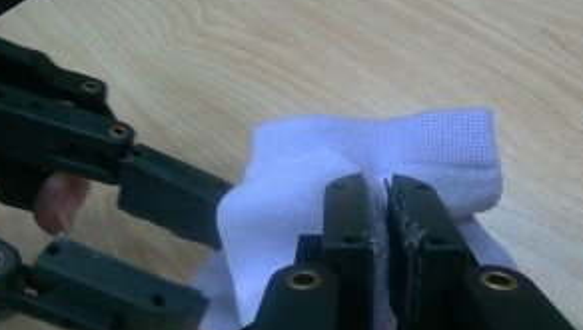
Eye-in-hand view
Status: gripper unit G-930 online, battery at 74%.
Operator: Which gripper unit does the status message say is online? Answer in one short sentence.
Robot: The gripper unit online is G-930.
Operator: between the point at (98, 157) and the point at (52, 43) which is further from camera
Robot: The point at (52, 43).
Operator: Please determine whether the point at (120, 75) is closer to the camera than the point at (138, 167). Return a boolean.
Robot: False
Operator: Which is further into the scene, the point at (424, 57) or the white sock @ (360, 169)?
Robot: The point at (424, 57).
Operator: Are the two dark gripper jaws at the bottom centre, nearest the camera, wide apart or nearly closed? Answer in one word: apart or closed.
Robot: Closed
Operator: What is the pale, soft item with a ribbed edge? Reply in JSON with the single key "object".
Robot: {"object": "sock"}
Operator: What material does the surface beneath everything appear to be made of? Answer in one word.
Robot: Wood
